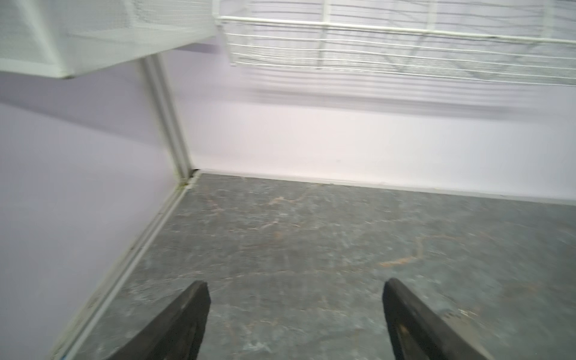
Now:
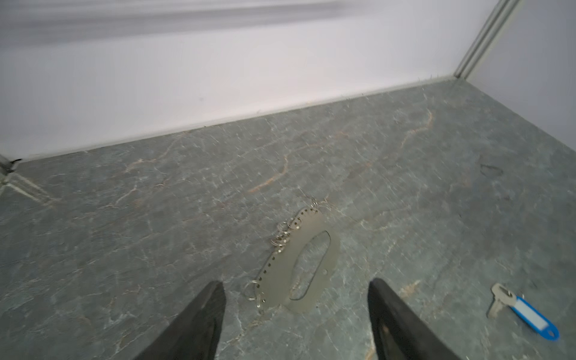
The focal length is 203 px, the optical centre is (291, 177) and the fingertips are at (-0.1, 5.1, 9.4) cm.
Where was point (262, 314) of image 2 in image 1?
out of view
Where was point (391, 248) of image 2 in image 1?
out of view
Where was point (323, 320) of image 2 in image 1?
out of view
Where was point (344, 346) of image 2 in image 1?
out of view
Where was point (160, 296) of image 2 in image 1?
[293, 342]
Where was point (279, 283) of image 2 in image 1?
out of view
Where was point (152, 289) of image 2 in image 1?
[286, 330]
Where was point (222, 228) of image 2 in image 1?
[353, 294]
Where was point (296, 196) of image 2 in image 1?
[436, 291]
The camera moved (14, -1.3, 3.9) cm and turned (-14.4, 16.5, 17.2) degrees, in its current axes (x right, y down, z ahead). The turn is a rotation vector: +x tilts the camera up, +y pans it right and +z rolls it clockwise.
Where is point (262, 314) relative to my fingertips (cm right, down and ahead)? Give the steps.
Match in image 1: out of view, so can't triangulate
Estimated depth ≈ 25.3 cm
Right of the camera ≈ -3.6 cm
Down from the camera ≈ 16.0 cm
From the fingertips = (right, down, depth) − fingertips = (-3.6, 16.0, 25.3) − (-0.1, 5.1, 9.4) = (-3.5, 10.9, 15.9) cm
Between the fingers? no
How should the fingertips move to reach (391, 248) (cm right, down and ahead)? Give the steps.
Match in image 1: out of view, so can't triangulate
Estimated depth ≈ 30.6 cm
Right of the camera ≈ 15.1 cm
Down from the camera ≈ 10.0 cm
From the fingertips = (right, down, depth) − fingertips = (15.1, 10.0, 30.6) − (-0.1, 5.1, 9.4) = (15.2, 4.9, 21.2) cm
Between the fingers? no
